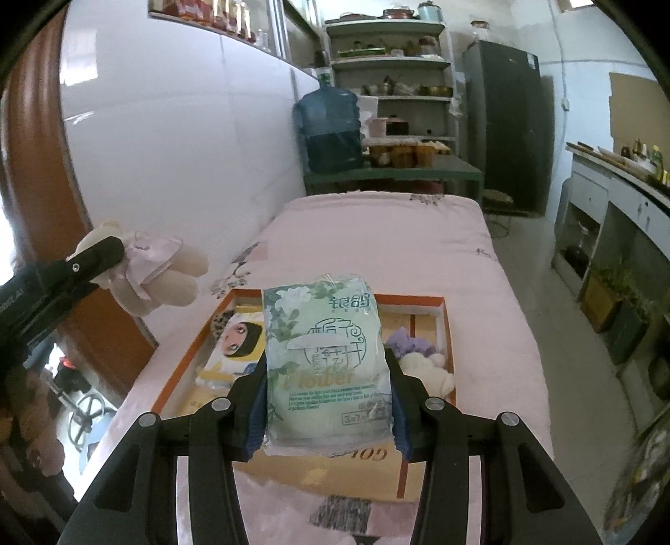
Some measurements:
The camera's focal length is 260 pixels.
(1) Could you figure out which of the point at (x=162, y=156) and the point at (x=475, y=153) is farther away? Return JSON.
Solution: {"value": "point at (x=475, y=153)"}
(2) how far the point at (x=475, y=153) from the point at (x=146, y=273)
Measure in centimetres. Return JSON.
Solution: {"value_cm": 231.4}
(3) From the camera's point of view, which is nearer: the point at (x=337, y=503) or the point at (x=146, y=273)? Return JSON.
Solution: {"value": "point at (x=146, y=273)"}
